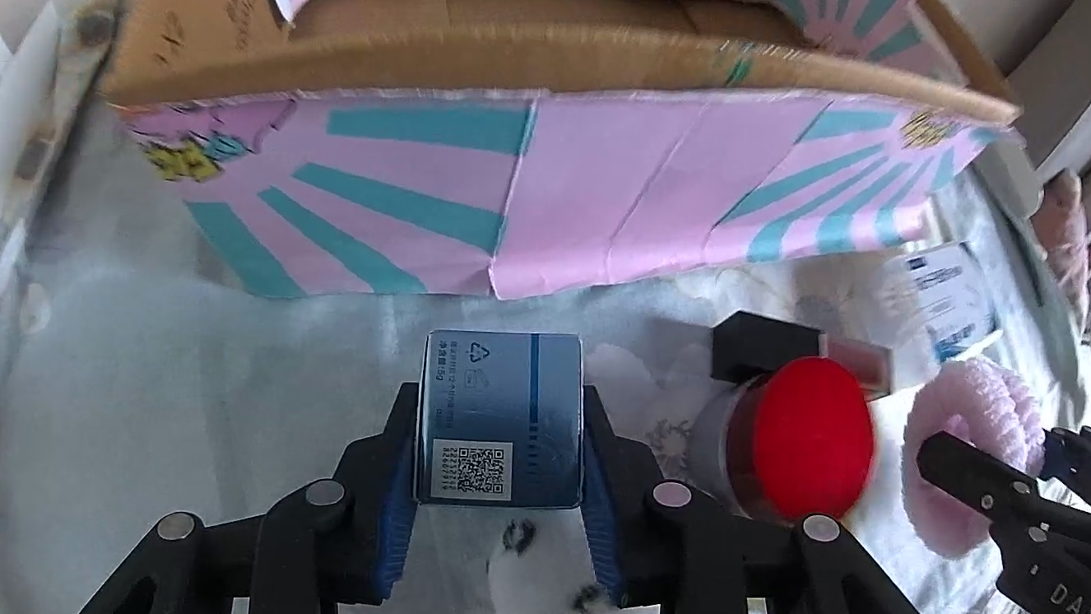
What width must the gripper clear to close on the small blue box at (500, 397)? 3.4 cm
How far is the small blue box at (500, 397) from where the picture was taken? 10.5 cm
